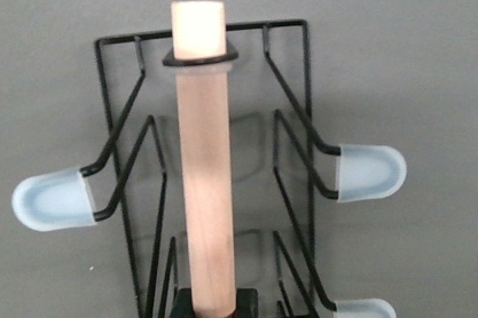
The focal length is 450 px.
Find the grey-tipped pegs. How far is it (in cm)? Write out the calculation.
Pixel: (370, 173)
Endpoints: (336, 173), (406, 173)
Span in pixels = 406 - 336 = 70 px
Real span ≈ 2.5 cm
Depth = focal length * real span / span in pixels = 450 * 2.5 / 70 = 16.1 cm
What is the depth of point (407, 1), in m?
0.284
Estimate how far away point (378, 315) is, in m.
0.188
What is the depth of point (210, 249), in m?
0.131
